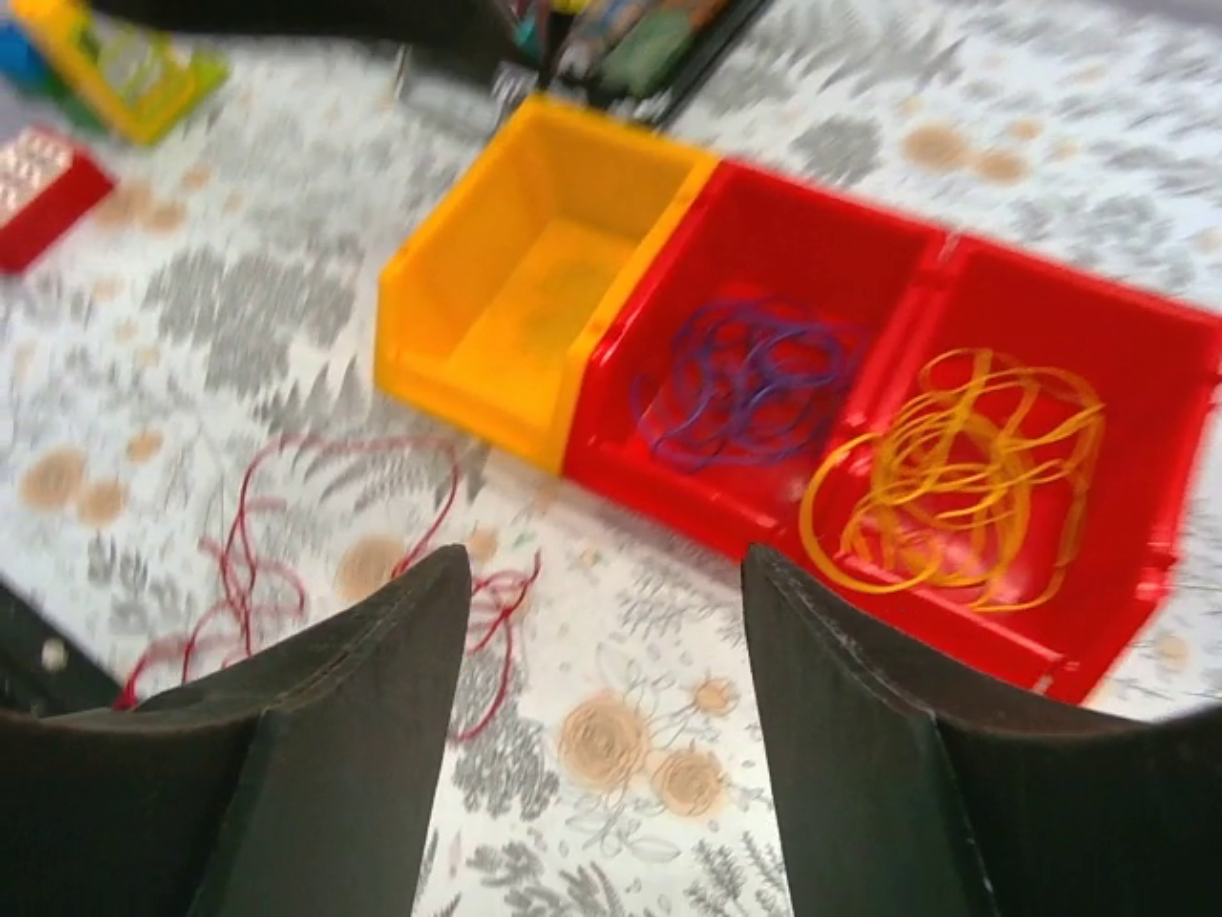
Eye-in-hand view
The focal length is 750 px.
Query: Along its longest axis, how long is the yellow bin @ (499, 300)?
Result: Around 18.2 cm, longest side.
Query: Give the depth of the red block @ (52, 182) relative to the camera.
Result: Depth: 50.5 cm.
